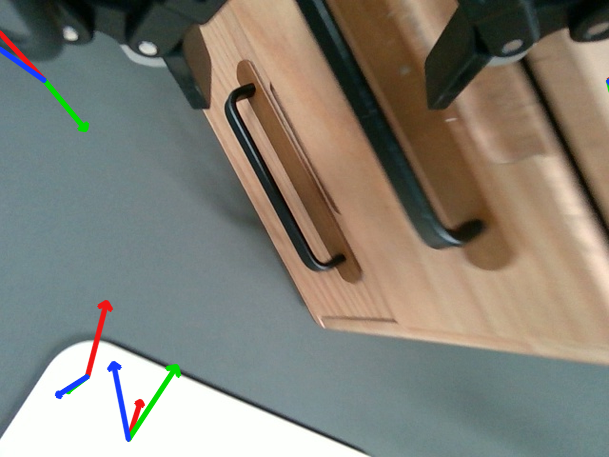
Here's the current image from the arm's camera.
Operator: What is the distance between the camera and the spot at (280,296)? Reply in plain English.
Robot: Looks like 42.1cm.
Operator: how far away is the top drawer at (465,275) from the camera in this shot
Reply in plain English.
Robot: Its depth is about 20.5cm.
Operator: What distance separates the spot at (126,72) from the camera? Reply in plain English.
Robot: That's 39.8cm.
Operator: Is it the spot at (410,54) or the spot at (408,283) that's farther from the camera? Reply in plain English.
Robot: The spot at (408,283), it's more distant.
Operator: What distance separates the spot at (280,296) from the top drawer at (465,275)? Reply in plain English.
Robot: That's roughly 25.0cm.
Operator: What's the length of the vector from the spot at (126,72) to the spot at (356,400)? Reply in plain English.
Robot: Somewhere around 45.8cm.
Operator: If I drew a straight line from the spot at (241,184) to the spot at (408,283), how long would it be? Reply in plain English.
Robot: Best guess: 24.4cm.
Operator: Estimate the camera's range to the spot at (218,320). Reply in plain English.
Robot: Roughly 38.5cm.
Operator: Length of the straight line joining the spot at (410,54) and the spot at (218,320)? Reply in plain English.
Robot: Around 31.5cm, point to point.
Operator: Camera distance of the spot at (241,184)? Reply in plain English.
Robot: 42.8cm or so.
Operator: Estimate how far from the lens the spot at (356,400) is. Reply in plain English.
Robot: That's 43.5cm.
